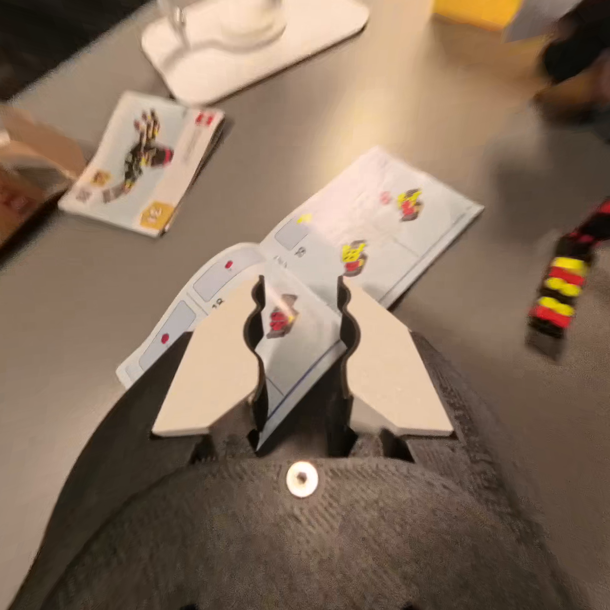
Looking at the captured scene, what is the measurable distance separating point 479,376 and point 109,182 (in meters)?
0.327

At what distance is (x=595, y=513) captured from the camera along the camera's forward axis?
0.131 meters

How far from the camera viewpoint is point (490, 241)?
0.185 metres

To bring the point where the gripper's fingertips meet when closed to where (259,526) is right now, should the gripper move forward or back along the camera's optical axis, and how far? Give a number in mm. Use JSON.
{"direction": "back", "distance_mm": 108}

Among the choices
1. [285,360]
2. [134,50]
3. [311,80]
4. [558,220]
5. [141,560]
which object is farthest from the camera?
[134,50]

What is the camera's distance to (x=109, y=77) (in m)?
0.286

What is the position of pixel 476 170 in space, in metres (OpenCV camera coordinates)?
(0.137, -0.108, 0.205)

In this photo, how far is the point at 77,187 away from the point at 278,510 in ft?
0.995

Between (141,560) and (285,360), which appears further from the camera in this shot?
(285,360)

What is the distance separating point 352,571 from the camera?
40 mm

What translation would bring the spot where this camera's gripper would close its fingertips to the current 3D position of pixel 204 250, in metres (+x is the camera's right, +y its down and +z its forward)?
(-0.079, -0.027, 0.049)

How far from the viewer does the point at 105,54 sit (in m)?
0.301

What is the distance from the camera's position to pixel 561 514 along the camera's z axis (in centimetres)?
13.2

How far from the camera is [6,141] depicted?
254 mm

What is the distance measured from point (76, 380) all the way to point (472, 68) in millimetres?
425

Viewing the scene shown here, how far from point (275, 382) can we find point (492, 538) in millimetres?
121

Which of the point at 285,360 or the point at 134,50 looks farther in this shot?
the point at 134,50

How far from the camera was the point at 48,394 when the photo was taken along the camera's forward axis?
6.85 inches

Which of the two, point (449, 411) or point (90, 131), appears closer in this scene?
point (449, 411)

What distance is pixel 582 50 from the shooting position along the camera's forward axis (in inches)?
5.83

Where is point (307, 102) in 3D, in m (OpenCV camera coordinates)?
(0.002, -0.196, 0.247)

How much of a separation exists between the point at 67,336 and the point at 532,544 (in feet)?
0.841

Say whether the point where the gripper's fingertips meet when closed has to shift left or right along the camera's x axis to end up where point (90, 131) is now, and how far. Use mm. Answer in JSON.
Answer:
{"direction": "left", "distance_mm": 217}

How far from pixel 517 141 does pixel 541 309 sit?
0.499ft

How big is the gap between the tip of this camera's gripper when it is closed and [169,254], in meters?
0.121

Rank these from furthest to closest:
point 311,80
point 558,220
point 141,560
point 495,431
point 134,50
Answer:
1. point 134,50
2. point 311,80
3. point 558,220
4. point 495,431
5. point 141,560

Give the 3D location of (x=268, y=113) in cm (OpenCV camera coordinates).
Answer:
(-3.5, -18.5, 24.7)
